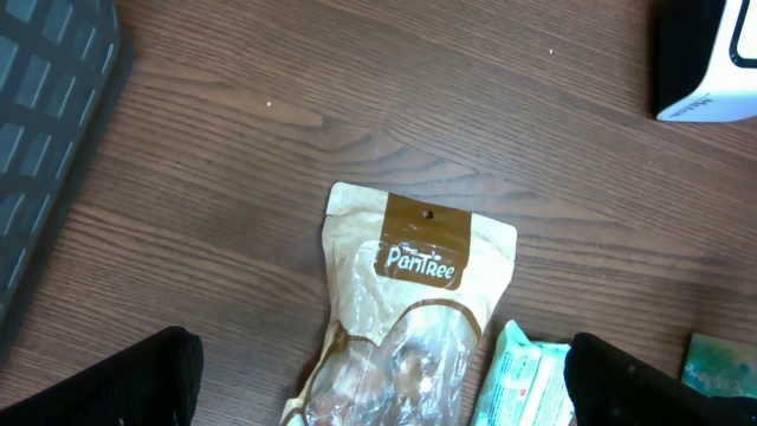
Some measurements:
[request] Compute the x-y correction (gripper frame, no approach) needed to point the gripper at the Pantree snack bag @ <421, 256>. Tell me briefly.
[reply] Move 3.1 cm right and 8.0 cm down.
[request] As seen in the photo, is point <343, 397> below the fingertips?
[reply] Yes.
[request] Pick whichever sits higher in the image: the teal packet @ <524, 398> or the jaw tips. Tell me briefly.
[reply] In the image, the jaw tips appear higher than the teal packet @ <524, 398>.
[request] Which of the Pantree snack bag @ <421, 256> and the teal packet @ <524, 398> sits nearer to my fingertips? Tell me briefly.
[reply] The Pantree snack bag — that one's closer.
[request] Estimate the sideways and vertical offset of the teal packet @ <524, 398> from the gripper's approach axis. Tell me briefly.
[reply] It's 10.9 cm right and 17.9 cm down.
